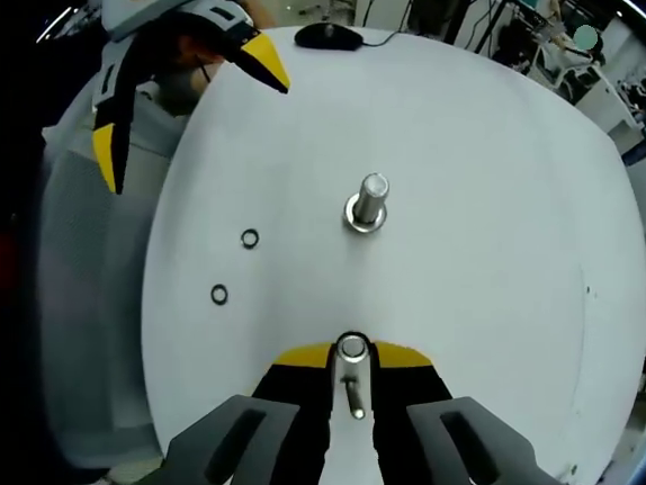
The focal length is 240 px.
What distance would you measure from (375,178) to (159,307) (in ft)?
0.771

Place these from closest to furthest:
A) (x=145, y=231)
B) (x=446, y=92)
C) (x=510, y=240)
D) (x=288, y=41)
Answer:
(x=510, y=240)
(x=145, y=231)
(x=446, y=92)
(x=288, y=41)

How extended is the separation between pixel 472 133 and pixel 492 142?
33 millimetres

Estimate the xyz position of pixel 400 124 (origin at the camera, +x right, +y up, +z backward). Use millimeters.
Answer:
(87, 137, -242)

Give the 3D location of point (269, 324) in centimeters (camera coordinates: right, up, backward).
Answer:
(-4.6, -7.0, -19.2)

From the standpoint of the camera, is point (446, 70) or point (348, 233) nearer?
point (348, 233)

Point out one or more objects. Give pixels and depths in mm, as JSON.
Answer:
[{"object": "small bolt", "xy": [355, 395], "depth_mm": 150}]

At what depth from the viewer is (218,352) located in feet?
0.611

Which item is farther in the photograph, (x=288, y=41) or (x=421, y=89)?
(x=288, y=41)

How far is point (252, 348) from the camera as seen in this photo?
0.187m

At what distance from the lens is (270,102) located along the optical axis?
25.5 cm

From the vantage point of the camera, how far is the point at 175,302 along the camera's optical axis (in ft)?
0.650

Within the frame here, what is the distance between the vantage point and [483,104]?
25.7cm

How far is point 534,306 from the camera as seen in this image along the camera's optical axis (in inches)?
7.25

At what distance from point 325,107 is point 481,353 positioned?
317 millimetres

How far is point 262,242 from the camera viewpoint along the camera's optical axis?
0.210m

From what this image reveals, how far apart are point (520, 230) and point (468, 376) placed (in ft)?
0.570

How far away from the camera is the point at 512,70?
29.7 cm
